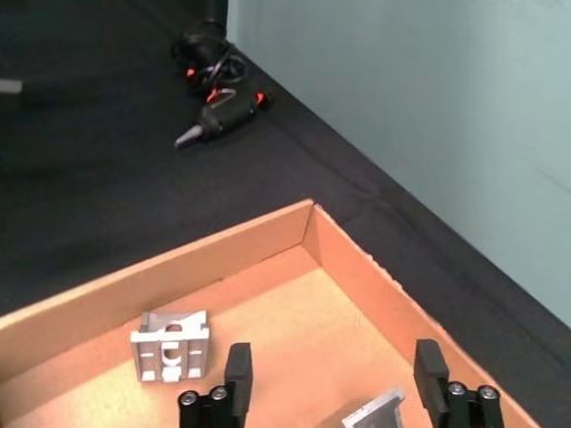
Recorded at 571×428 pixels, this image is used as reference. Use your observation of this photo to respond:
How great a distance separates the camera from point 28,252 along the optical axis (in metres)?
0.272

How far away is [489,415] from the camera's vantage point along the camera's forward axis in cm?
12.8

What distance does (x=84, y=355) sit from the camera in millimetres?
233

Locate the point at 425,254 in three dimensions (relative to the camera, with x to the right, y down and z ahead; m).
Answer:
(0.107, 0.031, 0.335)

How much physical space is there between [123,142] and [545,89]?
18.72 inches

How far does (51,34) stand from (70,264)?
12.20 inches

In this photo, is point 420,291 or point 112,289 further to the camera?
point 420,291

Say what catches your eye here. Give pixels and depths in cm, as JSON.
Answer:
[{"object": "bracket", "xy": [172, 346], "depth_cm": 20.9}]

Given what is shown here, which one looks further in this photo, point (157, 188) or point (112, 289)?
point (157, 188)

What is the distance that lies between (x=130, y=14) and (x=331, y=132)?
300 mm

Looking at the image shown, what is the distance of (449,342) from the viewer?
23.9 cm

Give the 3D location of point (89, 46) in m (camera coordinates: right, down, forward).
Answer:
(-0.203, -0.174, 0.458)

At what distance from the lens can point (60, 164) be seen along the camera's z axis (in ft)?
1.081

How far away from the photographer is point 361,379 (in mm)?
254

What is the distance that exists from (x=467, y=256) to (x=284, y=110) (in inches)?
8.79

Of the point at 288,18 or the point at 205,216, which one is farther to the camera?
the point at 288,18

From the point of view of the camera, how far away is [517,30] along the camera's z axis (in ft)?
1.689

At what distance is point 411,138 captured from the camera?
69.9cm
